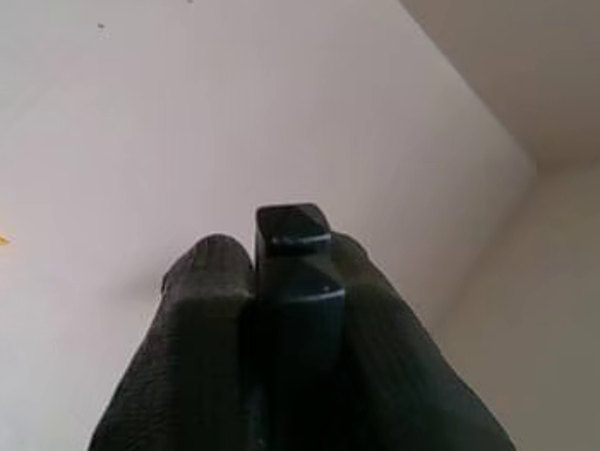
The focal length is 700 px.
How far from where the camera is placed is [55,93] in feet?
2.299

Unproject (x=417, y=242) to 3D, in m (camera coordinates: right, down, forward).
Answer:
(0.150, 0.022, 0.933)

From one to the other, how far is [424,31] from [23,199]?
1.877 feet

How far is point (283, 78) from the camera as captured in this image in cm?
85.0

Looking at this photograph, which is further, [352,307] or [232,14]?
[232,14]

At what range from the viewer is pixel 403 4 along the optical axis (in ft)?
3.076

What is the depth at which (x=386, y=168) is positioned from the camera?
36.03 inches

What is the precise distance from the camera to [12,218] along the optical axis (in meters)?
0.668

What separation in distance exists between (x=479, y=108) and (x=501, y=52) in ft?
0.298

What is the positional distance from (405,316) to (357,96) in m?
0.848

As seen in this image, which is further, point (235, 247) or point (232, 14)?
point (232, 14)

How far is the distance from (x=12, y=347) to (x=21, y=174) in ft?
0.570

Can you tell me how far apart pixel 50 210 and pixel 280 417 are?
2.197 ft

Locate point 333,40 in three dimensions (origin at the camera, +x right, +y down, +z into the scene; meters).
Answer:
(0.041, -0.234, 0.886)

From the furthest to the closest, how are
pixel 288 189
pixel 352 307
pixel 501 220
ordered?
pixel 501 220
pixel 288 189
pixel 352 307

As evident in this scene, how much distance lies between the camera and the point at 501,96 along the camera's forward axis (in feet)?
3.226

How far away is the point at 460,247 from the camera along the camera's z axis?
3.176 feet

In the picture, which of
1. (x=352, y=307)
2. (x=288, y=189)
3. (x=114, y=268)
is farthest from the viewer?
(x=288, y=189)

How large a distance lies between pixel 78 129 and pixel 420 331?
69.6 centimetres

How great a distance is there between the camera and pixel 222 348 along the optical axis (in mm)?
64

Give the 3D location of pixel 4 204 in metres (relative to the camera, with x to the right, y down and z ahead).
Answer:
(-0.294, -0.020, 0.663)

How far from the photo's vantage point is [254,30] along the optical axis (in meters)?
0.834
